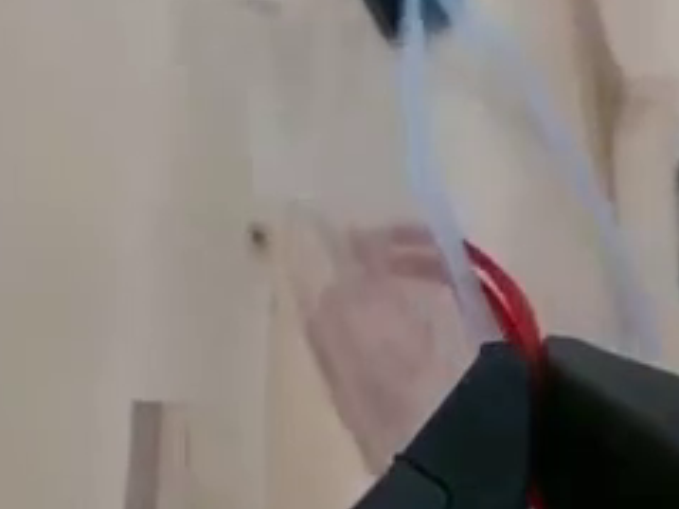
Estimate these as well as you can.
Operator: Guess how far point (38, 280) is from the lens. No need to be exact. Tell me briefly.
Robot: Point (38, 280) has a depth from the camera of 13 inches.
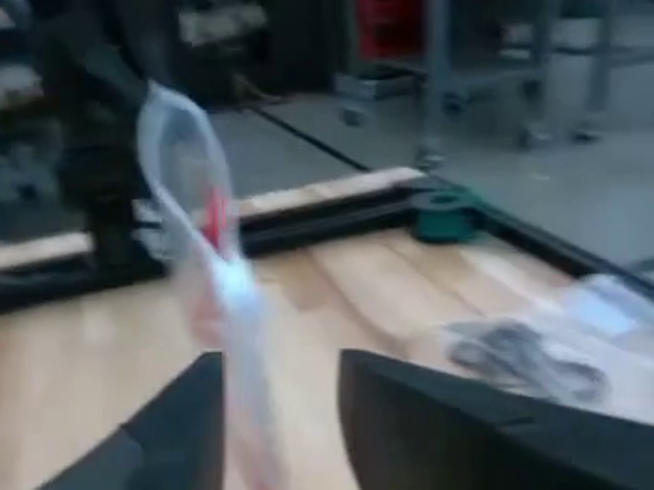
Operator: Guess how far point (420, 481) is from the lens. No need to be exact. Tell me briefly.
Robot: Point (420, 481) has a depth from the camera of 3 inches.
